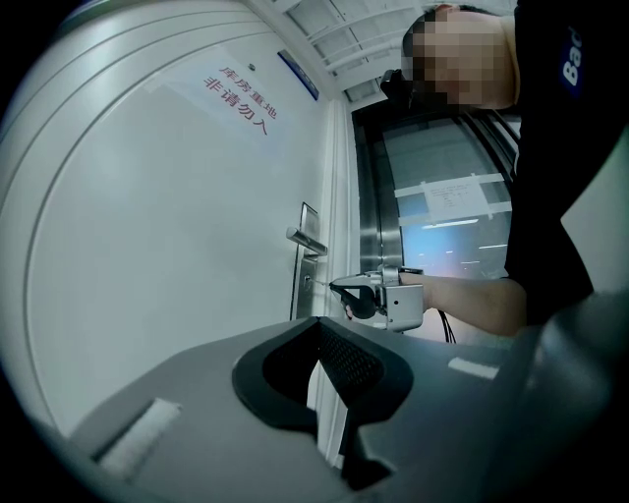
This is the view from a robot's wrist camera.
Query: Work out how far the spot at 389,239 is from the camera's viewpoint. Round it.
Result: 75 cm.
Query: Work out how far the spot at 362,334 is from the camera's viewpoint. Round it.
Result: 8 cm.
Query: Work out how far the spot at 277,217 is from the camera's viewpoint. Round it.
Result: 31 cm.
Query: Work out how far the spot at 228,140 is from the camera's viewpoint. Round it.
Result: 21 cm.
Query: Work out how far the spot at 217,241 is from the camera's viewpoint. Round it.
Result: 20 cm.
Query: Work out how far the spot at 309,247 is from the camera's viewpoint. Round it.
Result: 31 cm.
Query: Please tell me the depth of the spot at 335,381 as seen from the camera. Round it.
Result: 8 cm.
